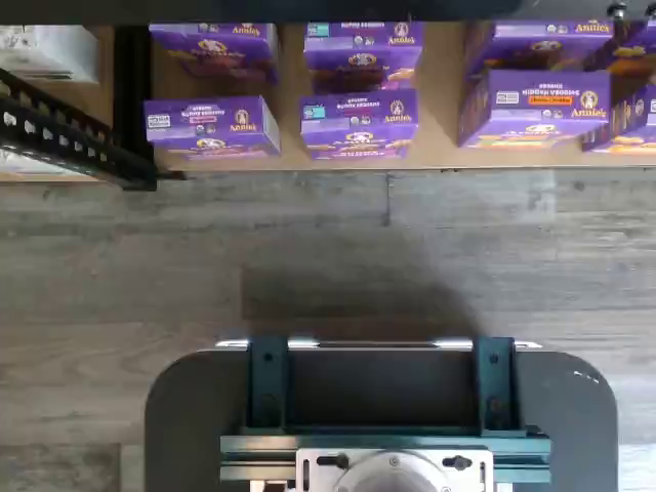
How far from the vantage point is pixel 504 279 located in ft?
3.356

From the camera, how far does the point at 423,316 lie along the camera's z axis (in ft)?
3.373

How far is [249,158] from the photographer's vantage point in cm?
95.7

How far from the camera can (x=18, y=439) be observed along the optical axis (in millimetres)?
1052

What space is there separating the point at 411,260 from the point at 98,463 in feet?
2.057

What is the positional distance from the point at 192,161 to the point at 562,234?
2.002 feet

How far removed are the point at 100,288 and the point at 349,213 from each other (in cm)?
43.6

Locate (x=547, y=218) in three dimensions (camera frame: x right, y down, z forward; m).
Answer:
(0.347, -0.063, 1.020)

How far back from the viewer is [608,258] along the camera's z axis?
40.08 inches

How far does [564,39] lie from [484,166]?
0.228 metres

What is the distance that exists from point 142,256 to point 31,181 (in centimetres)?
22.5

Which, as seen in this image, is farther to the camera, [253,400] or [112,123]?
[112,123]

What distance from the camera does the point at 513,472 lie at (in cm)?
61.4

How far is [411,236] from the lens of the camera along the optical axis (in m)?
1.028

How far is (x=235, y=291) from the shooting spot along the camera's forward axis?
3.407ft

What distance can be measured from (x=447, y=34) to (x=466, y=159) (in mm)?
194

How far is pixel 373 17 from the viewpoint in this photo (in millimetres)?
336

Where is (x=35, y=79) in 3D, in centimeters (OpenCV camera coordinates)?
(-45.1, -26.6, 93.0)

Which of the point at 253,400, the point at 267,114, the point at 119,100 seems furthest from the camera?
the point at 119,100

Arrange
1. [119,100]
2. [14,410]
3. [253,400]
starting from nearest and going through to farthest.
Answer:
[253,400] < [119,100] < [14,410]

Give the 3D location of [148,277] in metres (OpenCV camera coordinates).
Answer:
(-0.318, 0.034, 1.043)

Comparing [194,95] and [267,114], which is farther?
[194,95]

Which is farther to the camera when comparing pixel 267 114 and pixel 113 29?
pixel 113 29
